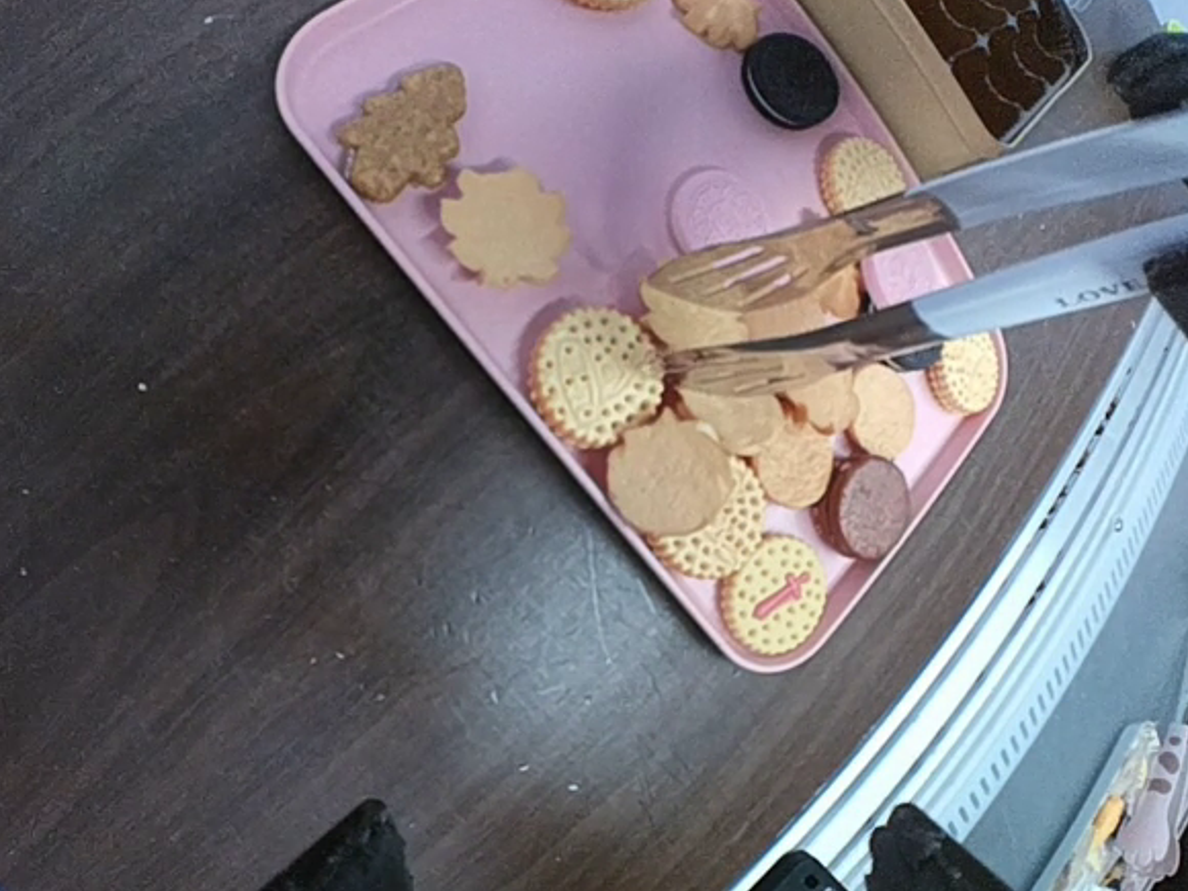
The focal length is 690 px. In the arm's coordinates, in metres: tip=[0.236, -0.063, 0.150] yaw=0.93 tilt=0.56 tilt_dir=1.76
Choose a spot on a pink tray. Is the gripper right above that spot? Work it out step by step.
Pink tray: pixel (611, 105)
Spot straight below the gripper: (472, 634)
Offset right in the image ≈ 0.047 m
Offset up in the image ≈ 0.195 m
Image right, in the arm's axes = (cos(yaw), sin(yaw)) = (cos(0.93), sin(0.93)) = (0.598, 0.802)
Image up, in the arm's axes = (-sin(yaw), cos(yaw)) = (-0.802, 0.598)
Move = offset right × image right + offset up × image up = 0.047 × (0.598, 0.802) + 0.195 × (-0.802, 0.598) = (-0.128, 0.154) m
New position = tip + move = (0.236, -0.063) + (-0.128, 0.154) = (0.108, 0.091) m
Length of the move = √((-0.128)² + 0.154²) = 0.200 m
Lined up (within 0.02 m)? 0.200 ≥ 0.02, so no
